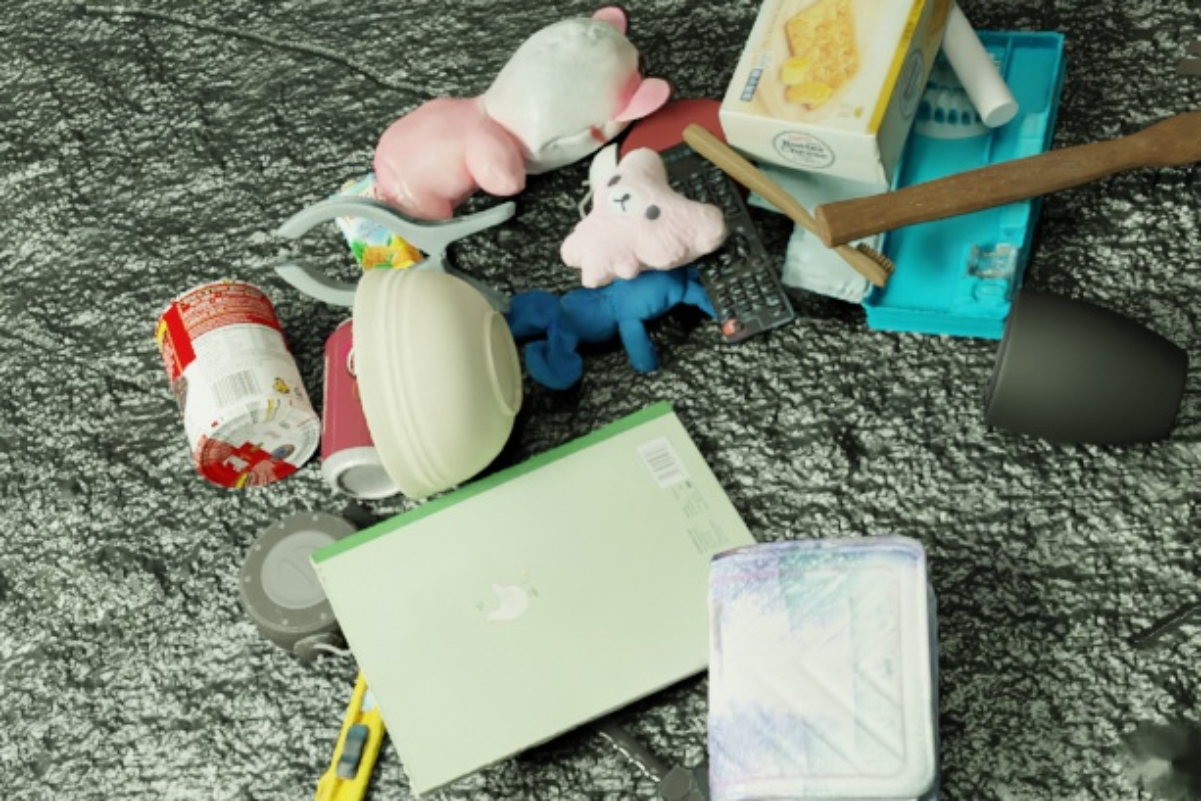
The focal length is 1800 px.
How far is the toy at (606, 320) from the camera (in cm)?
117.5
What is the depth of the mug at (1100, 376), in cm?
105.8
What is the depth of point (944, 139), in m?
1.15
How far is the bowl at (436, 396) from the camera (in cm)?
113.8
